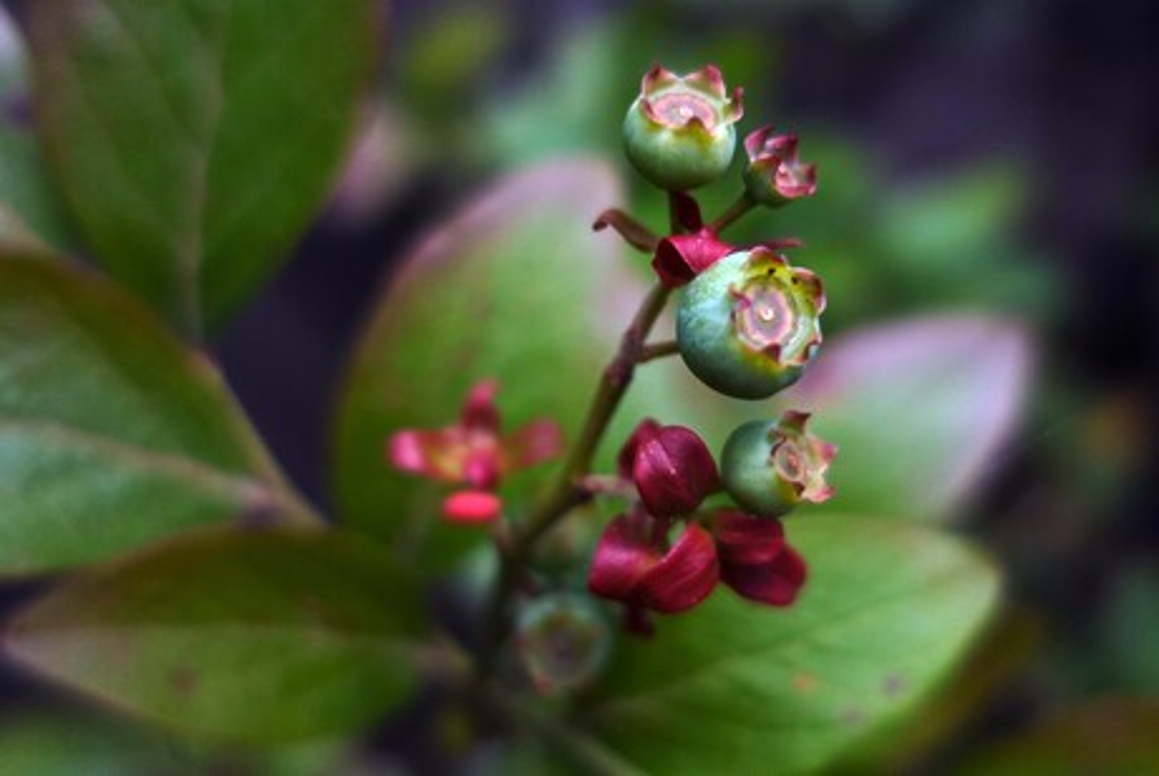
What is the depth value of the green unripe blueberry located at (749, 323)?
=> Depth: 12.0 centimetres.
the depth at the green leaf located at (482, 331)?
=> About 16.5 centimetres.
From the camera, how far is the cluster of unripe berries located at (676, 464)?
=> Roughly 12.6 centimetres from the viewpoint.
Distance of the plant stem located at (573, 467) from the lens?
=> Approximately 13.4 centimetres.
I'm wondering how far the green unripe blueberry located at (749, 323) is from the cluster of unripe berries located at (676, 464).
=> approx 1.1 centimetres
